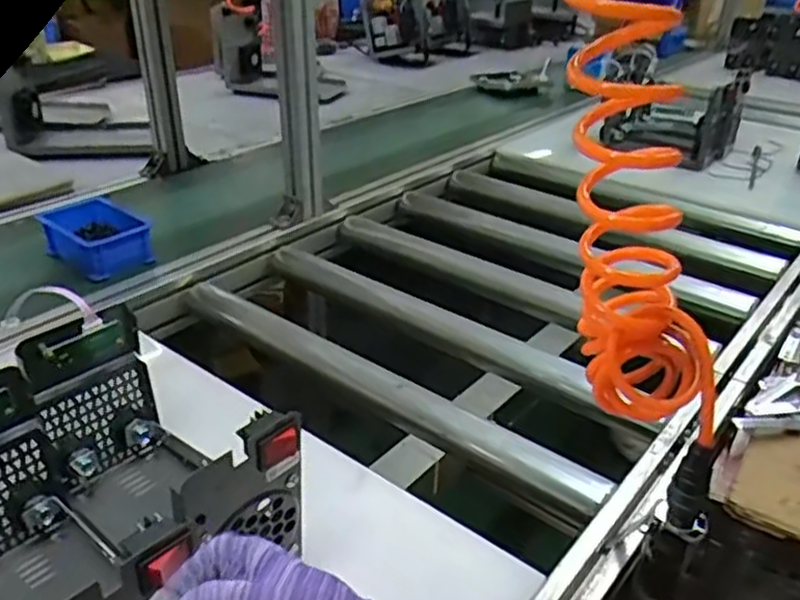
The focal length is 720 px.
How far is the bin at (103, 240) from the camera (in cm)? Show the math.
Endpoints: (49, 255), (149, 222)
Real size ≈ 14.4 cm
Size in pixels = √((149 - 49)² + (255 - 222)²) = 105 px
Distance = focal length · real size / size in pixels = 720 · 14.4 / 105 = 98.7 cm
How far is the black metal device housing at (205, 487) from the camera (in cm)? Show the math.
Endpoints: (15, 348), (300, 526)
Real size ≈ 25.4 cm
Size in pixels = √((300 - 15)² + (526 - 348)²) = 336 px
Distance = focal length · real size / size in pixels = 720 · 25.4 / 336 = 54.4 cm
